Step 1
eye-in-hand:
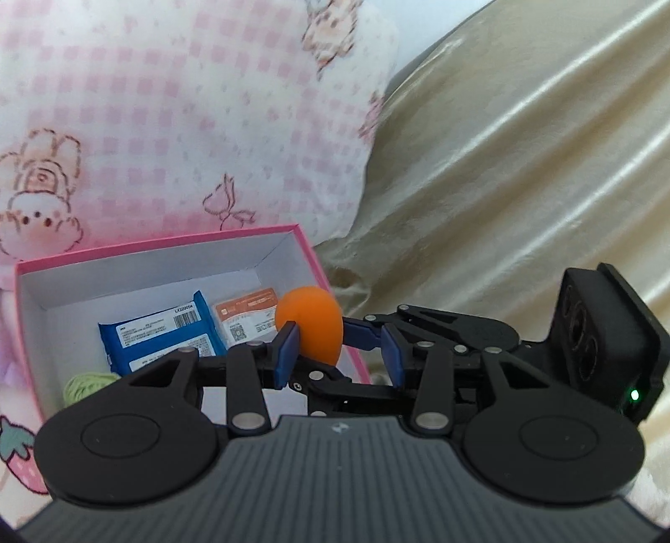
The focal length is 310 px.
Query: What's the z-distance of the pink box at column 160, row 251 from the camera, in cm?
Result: 24.1
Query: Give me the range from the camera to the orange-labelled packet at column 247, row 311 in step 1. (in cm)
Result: 33.5
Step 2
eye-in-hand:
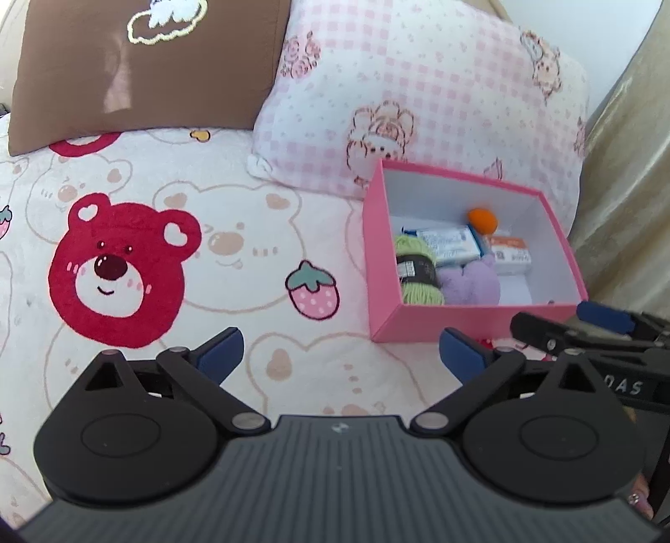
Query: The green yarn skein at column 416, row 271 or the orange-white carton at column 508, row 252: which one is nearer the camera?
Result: green yarn skein
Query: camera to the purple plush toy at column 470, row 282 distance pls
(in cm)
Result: 39.7
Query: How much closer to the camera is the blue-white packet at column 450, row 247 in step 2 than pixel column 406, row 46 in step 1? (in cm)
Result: 9.6
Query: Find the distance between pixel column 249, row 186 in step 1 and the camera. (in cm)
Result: 34.4
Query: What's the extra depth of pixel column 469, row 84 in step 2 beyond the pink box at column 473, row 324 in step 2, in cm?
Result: 8.3
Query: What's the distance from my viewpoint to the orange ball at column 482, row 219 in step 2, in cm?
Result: 45.7
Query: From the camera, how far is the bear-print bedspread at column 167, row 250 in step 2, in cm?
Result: 37.5
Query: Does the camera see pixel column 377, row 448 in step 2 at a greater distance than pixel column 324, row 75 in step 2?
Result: No.
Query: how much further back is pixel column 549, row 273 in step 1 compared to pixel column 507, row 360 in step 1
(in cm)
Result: 37.6
